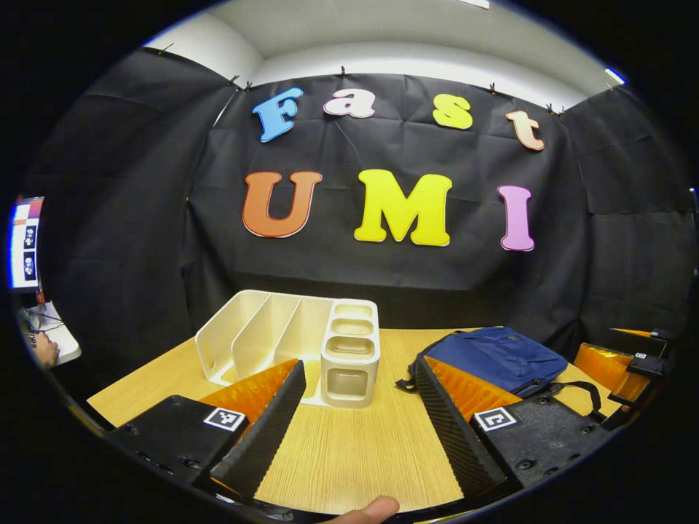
From where the picture was taken, the dark blue schoolbag @ (499, 360) is about 39 centimeters away.
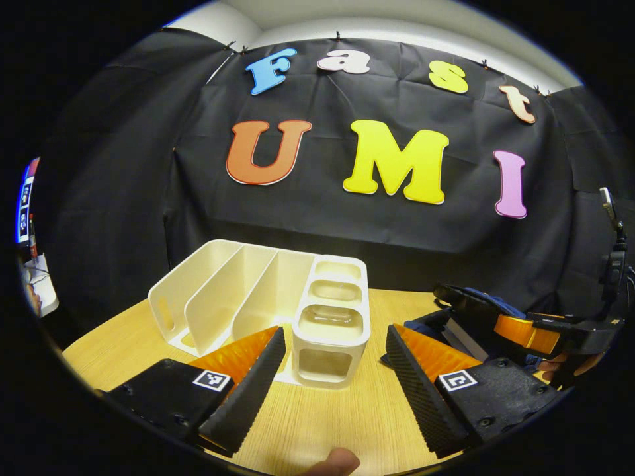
From where the picture was taken, the white bookshelf @ (290, 297) is about 45 centimeters away.
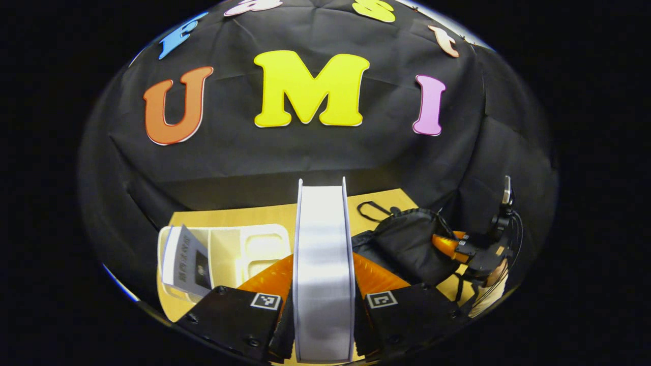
From where the picture was taken, the point at (341, 151) is about 57 centimeters away.
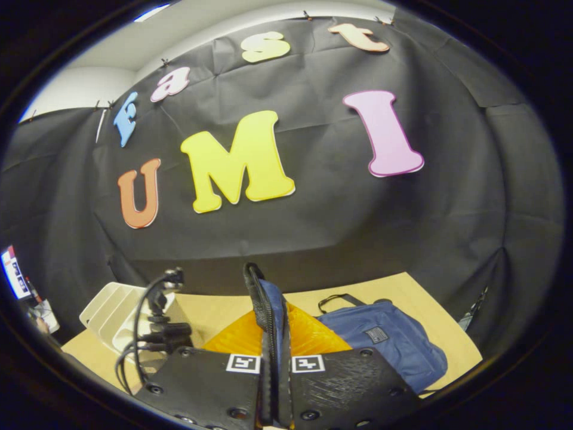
From where the picture was taken, the point at (373, 216) is about 50 centimeters away.
